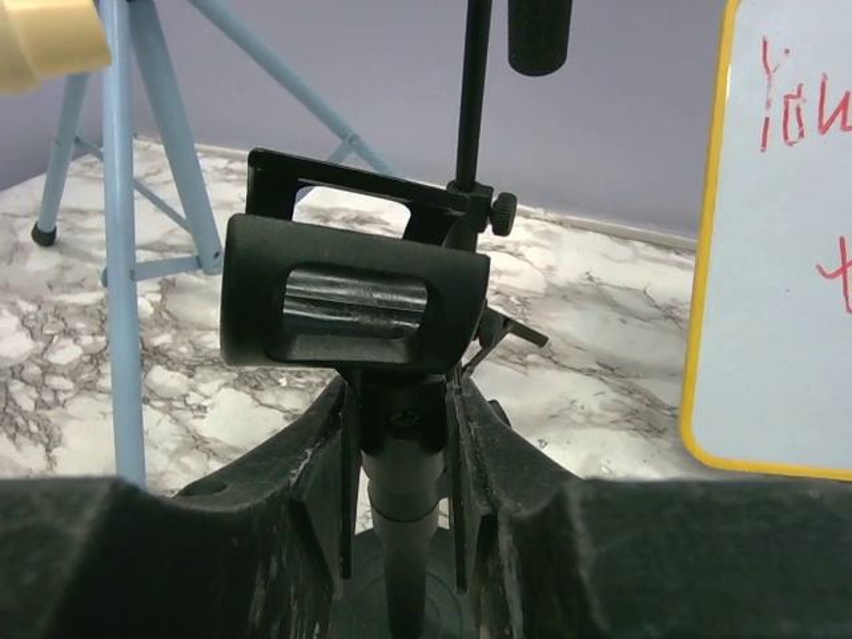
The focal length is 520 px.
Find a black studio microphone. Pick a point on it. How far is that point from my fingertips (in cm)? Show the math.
Where the fingertips would meet: at (409, 391), depth ≈ 14.9 cm
Black studio microphone: at (539, 23), depth ≈ 30.8 cm
Ahead = object depth - fingertip depth = 30.8 - 14.9 = 15.9 cm
Right of the fingertips ≈ 7.1 cm
Down from the fingertips ≈ -19.8 cm
Distance = √(ahead² + right² + down²) = √(15.9² + 7.1² + (-19.8)²) = 26.4 cm
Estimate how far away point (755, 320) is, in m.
0.294
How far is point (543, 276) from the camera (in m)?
0.481
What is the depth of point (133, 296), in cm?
26.3
